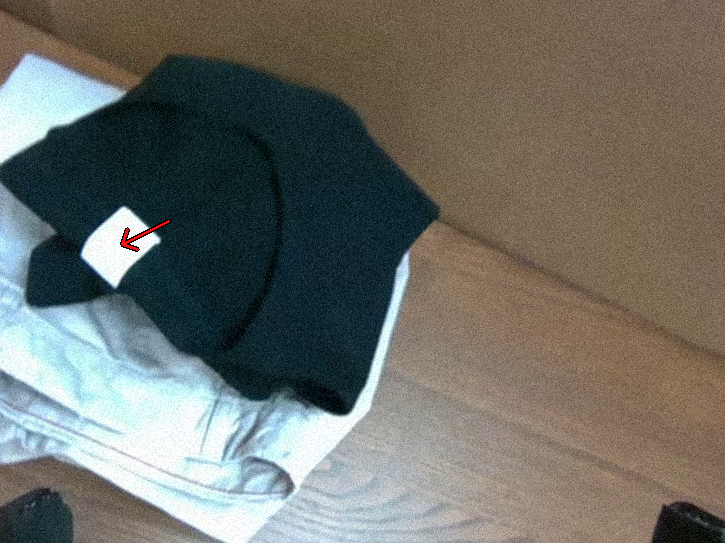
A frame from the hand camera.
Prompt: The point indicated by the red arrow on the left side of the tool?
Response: Yes.

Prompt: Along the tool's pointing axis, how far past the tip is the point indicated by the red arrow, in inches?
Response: ~8.8 inches.

